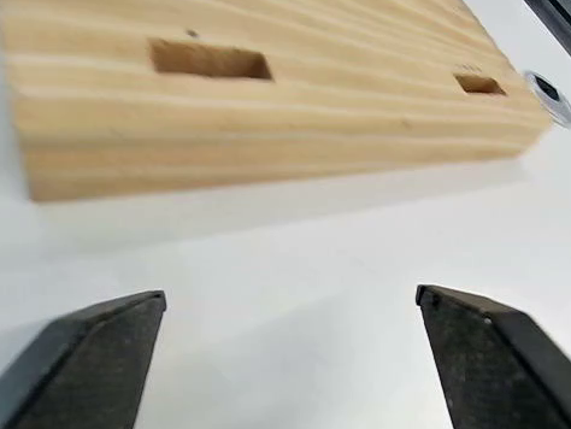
* **d(the surface at x=289, y=30, the surface at x=312, y=291):** 10.8 centimeters
* **the surface at x=342, y=341 depth from viewpoint:** 12.5 centimeters
* **front-most of the surface at x=354, y=242, the surface at x=266, y=318:** the surface at x=266, y=318
* **camera proximity the surface at x=312, y=291 vs the surface at x=7, y=245:** the surface at x=7, y=245
